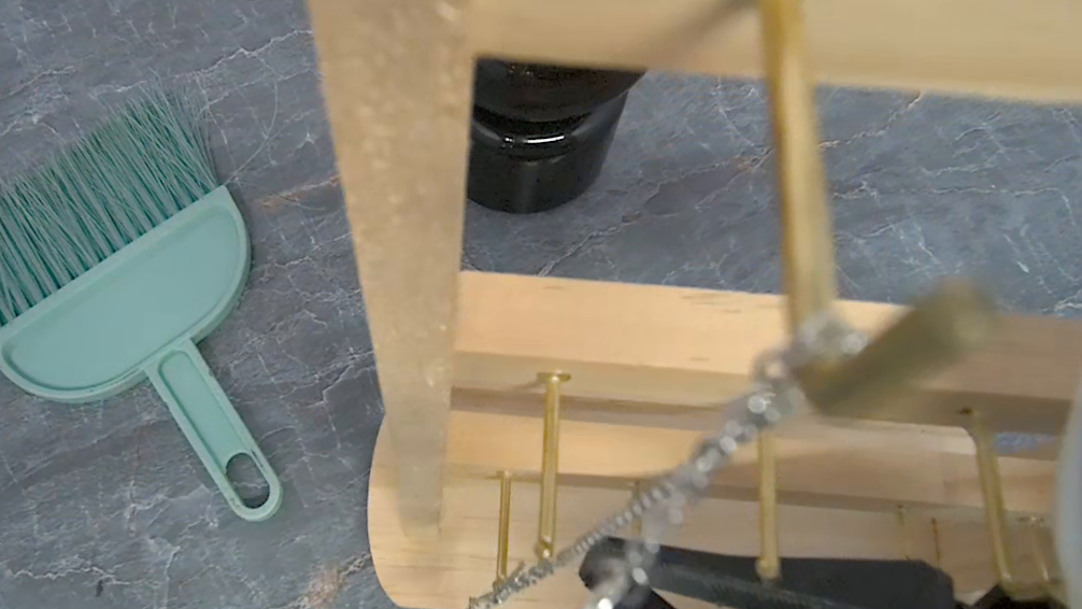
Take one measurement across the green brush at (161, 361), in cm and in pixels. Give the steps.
Real size ≈ 19.0 cm
Edges: (50, 163), (249, 519)
Size in pixels = sqrt((249 - 50)^2 + (519 - 163)^2) = 408 px
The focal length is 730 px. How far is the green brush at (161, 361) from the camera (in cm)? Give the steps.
Depth = focal length * real size / size in pixels = 730 * 19.0 / 408 = 34.0 cm
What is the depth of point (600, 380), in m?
0.154
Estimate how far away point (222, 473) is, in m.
0.297
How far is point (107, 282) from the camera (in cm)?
32.5
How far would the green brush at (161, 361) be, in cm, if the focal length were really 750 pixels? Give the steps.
Depth = focal length * real size / size in pixels = 750 * 19.0 / 408 = 34.9 cm
